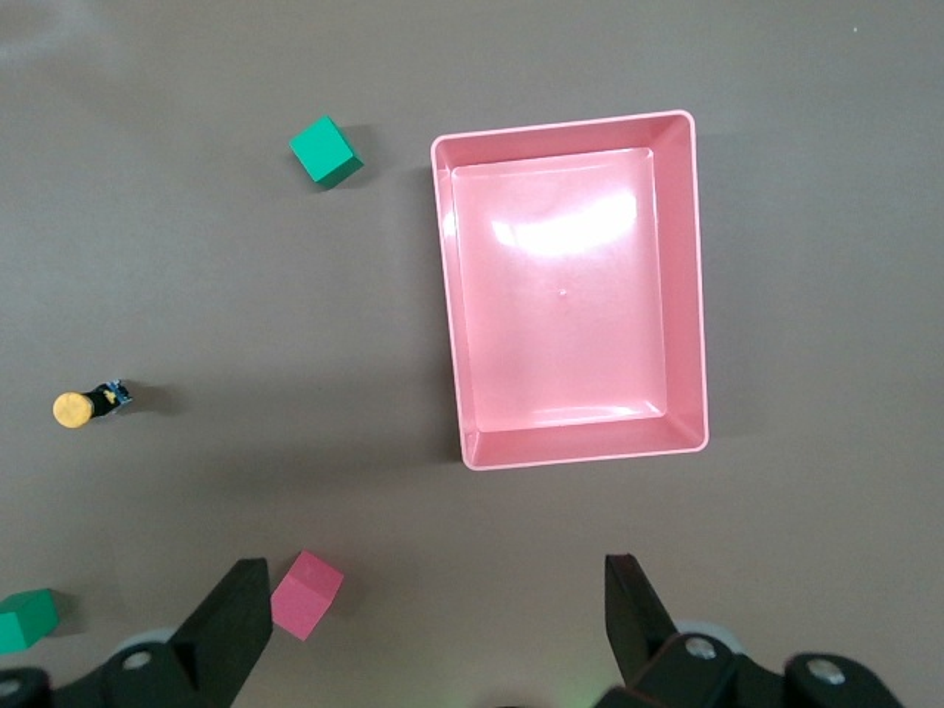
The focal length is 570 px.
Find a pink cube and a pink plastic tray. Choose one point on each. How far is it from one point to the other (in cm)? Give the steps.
Pink cube: at (306, 590), depth ≈ 64.0 cm
Pink plastic tray: at (568, 220), depth ≈ 62.3 cm
Difference in the image plane ≈ 50.6 cm
Depth difference = 64.0 − 62.3 = 1.7 cm
Distance = √(difference in the image plane² + depth difference²) = √(50.6² + 1.7²) = 50.6 cm
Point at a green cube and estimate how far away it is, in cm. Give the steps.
Position in the image: (322, 148)
Edge pixels: (308, 128), (343, 179)
Size in pixels = √((343 − 308)² + (179 − 128)²) = 62 px
Actual size ≈ 6.0 cm
Distance from the camera = focal length × actual size ÷ size in pixels = 570 × 6.0 ÷ 62 = 55.2 cm
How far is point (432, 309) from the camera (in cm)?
64.6
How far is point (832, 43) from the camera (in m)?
0.590
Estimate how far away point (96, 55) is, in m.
0.619
